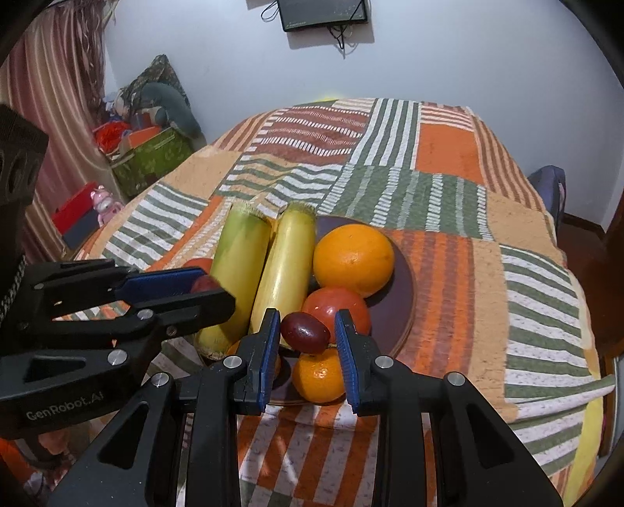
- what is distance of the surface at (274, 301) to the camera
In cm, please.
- I'd say 16.0 cm.
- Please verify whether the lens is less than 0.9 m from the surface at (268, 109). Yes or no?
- no
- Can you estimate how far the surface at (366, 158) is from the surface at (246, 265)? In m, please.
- My estimate is 0.291 m.
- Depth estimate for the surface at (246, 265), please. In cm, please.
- It's 16.1 cm away.
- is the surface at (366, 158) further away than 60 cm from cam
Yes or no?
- no
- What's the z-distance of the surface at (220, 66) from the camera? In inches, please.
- Roughly 39.1 in from the viewpoint.
